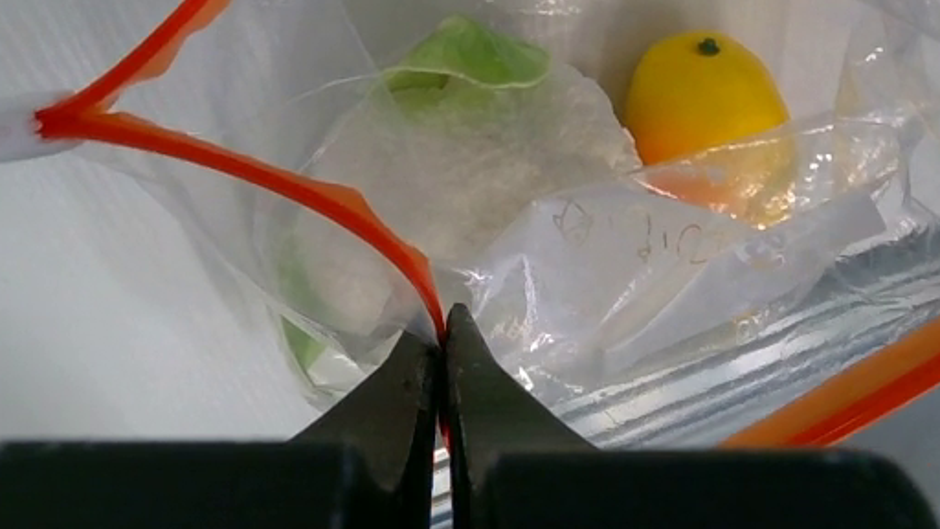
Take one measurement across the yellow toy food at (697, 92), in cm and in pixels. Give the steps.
Actual span ~ 4.2 cm
Edge pixels: (680, 36), (715, 146)
Span in the image = sqrt((715 - 680)**2 + (146 - 36)**2) = 115 px
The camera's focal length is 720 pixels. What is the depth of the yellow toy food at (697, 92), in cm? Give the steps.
Depth = focal length * actual span / span in the image = 720 * 4.2 / 115 = 26.3 cm
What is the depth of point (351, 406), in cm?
9.3
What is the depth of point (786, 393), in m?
0.446
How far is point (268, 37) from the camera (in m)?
0.220
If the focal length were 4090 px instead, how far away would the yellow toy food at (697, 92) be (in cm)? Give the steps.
Depth = focal length * actual span / span in the image = 4090 * 4.2 / 115 = 149.4 cm
